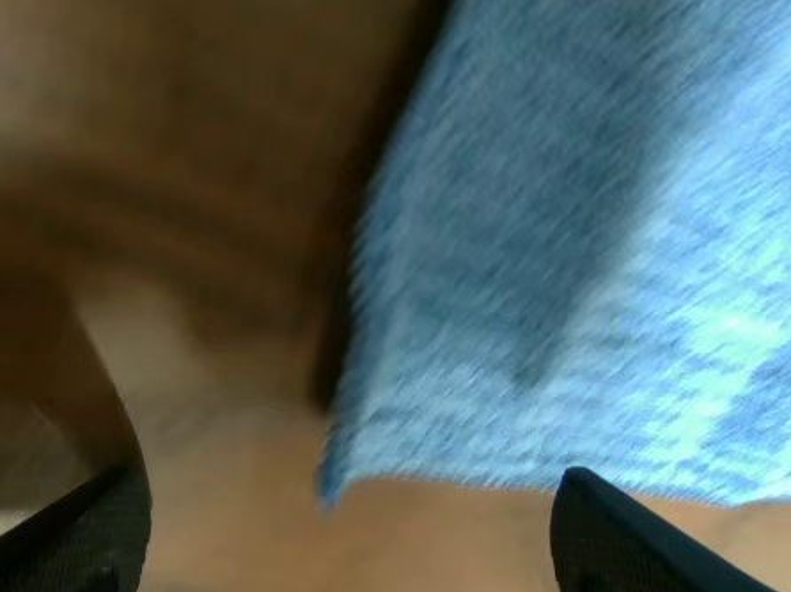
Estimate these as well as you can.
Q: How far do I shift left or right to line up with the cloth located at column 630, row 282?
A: Right: 0.057 meters
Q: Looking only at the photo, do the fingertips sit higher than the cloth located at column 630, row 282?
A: No
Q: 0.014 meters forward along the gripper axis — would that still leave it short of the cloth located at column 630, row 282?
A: Yes
